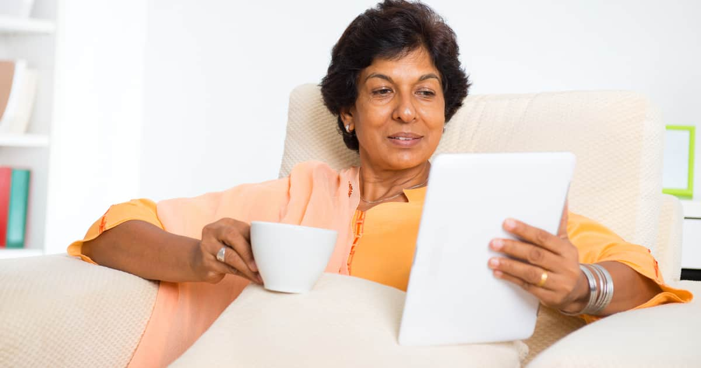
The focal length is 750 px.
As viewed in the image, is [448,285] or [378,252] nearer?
[448,285]

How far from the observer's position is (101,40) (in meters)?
2.80

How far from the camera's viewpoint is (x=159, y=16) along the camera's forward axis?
3078 millimetres

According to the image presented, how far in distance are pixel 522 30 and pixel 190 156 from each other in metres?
1.43

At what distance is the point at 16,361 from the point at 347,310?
479 millimetres

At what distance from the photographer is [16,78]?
2.66 metres

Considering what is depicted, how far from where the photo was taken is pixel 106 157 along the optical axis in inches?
112

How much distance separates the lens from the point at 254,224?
948 mm

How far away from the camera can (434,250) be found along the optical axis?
2.78 ft

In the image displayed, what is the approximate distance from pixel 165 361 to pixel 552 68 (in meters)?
2.12

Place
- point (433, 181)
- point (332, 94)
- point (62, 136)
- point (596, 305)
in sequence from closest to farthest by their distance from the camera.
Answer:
1. point (433, 181)
2. point (596, 305)
3. point (332, 94)
4. point (62, 136)

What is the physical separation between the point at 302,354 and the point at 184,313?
0.49 meters

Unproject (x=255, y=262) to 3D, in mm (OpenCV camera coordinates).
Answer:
(-127, 105, 1002)

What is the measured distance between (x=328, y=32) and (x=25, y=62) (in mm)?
1142

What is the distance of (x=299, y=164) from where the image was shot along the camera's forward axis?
1.51 meters

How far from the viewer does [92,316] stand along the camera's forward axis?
1.14 meters

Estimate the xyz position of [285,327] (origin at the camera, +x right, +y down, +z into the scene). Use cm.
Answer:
(-8, 17, 89)

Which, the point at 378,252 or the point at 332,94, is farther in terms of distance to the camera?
the point at 332,94

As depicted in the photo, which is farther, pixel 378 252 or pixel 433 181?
pixel 378 252

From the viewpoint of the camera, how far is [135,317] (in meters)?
1.22

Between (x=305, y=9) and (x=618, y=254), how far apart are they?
7.14 ft

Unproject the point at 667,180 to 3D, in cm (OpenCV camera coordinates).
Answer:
(120, -1, 285)

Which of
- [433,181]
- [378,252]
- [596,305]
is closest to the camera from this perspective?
[433,181]
